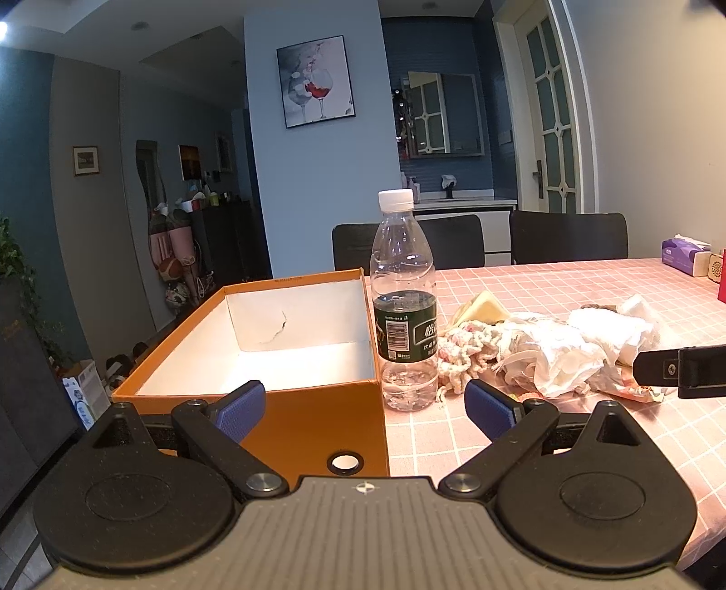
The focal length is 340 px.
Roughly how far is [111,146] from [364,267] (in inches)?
93.66

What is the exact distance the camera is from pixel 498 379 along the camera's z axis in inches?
14.78

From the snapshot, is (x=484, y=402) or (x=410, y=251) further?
(x=410, y=251)

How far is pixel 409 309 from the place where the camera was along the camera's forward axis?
1.012 ft

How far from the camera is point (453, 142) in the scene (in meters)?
2.379

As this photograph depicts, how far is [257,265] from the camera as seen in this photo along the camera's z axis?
3.806 meters

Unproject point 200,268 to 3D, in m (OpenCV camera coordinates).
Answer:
(-1.506, -0.309, 2.809)

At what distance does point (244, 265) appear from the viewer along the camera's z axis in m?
3.512

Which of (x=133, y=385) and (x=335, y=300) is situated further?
(x=335, y=300)

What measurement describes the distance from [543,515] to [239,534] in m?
0.055

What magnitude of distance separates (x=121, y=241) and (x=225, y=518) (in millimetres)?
2746

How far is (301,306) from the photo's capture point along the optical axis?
48.4 centimetres

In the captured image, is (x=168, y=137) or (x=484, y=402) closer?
(x=484, y=402)

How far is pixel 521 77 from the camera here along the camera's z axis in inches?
65.78

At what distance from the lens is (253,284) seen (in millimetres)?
478

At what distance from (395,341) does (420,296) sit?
0.049 meters

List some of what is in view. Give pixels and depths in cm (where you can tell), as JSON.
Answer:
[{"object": "open orange box", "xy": [314, 410], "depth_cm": 20.9}, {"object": "clear water bottle", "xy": [403, 309]}]

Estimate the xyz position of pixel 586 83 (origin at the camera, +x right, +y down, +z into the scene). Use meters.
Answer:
(0.941, -0.937, 0.984)
